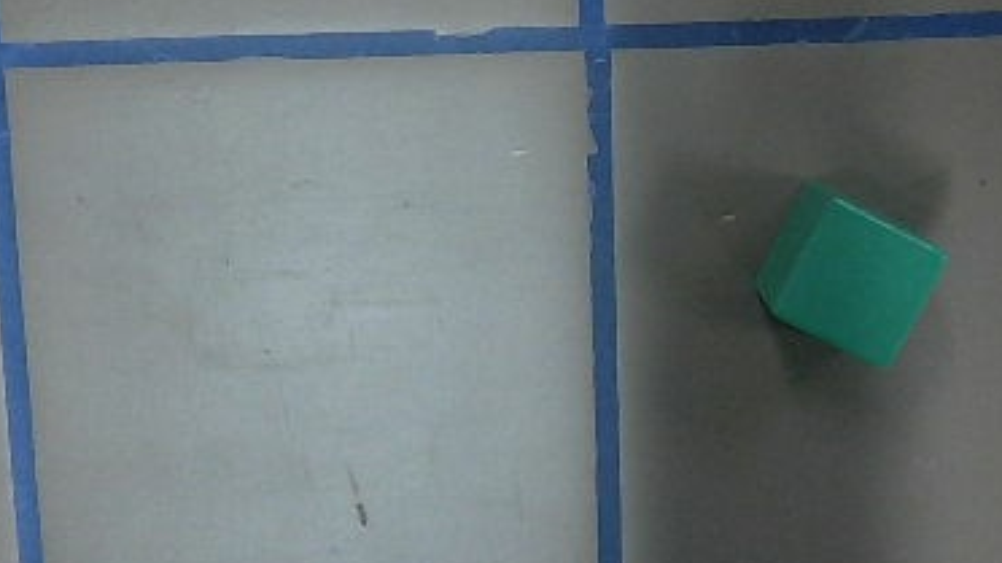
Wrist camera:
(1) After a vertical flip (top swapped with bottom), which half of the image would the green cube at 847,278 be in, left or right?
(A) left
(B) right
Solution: (B) right
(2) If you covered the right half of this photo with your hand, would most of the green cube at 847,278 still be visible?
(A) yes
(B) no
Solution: (B) no
